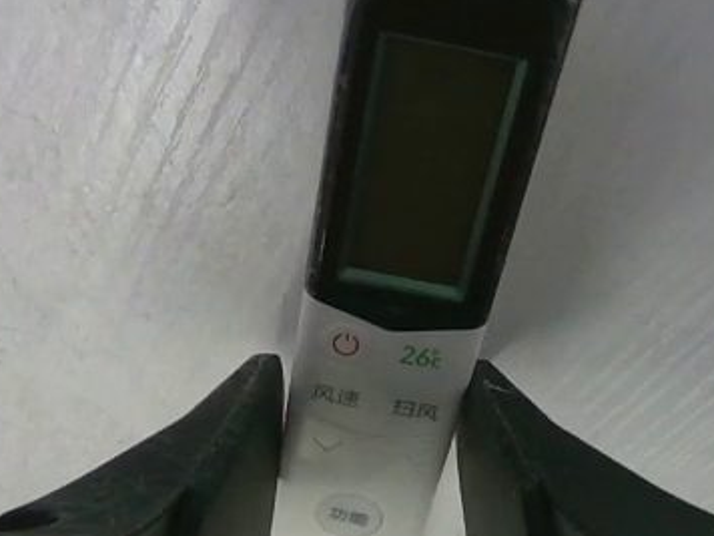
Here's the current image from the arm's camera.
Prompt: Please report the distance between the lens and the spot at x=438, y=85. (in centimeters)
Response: 10.1 cm

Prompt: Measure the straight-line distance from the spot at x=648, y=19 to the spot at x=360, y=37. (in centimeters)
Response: 5.0 cm

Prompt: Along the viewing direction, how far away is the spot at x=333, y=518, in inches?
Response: 5.7 in

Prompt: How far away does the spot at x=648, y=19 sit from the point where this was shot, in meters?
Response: 0.119 m

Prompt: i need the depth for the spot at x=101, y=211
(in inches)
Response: 5.7 in

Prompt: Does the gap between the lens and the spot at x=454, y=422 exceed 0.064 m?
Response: yes

